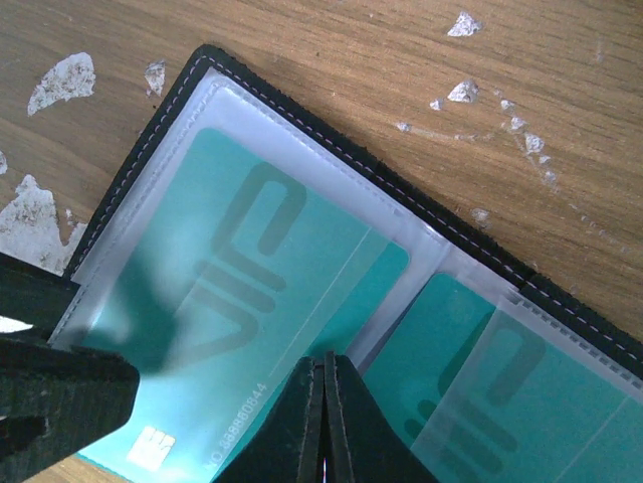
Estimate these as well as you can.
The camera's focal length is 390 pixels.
1. What's the distance from my viewpoint to the surface at (508,130) (mm)?
The surface at (508,130) appears at a camera distance of 89 millimetres.
2. Estimate depth: the surface at (65,444). Give it in mm.
Relative to the camera, the surface at (65,444) sits at a depth of 74 millimetres.
3. Would you say the surface at (285,296) or the surface at (114,175) is farther from the camera?
Between the surface at (285,296) and the surface at (114,175), the more distant from the lens is the surface at (114,175).
4. distance from the surface at (532,47) to the surface at (114,175) (mm)?
In the real scene, the surface at (532,47) and the surface at (114,175) are separated by 114 millimetres, point to point.
5. What's the range from the camera to the surface at (310,380) (mm)?
The range from the camera to the surface at (310,380) is 79 millimetres.
